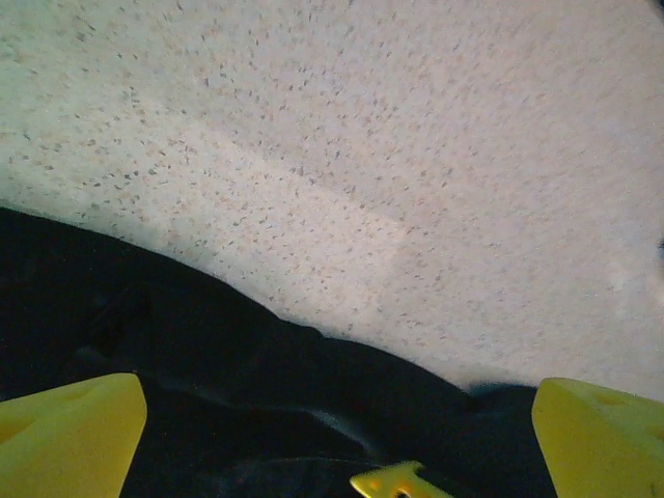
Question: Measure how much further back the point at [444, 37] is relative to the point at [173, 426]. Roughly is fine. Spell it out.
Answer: Six centimetres

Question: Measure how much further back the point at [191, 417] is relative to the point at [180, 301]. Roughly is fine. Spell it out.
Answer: Three centimetres

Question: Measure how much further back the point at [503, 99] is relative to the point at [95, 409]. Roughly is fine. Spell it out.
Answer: Twenty-five centimetres

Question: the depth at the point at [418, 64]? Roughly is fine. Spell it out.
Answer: Twenty-nine centimetres

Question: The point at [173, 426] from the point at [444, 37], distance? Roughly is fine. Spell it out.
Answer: Thirty-two centimetres

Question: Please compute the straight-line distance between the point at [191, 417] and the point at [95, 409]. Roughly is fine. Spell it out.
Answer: Seventeen centimetres

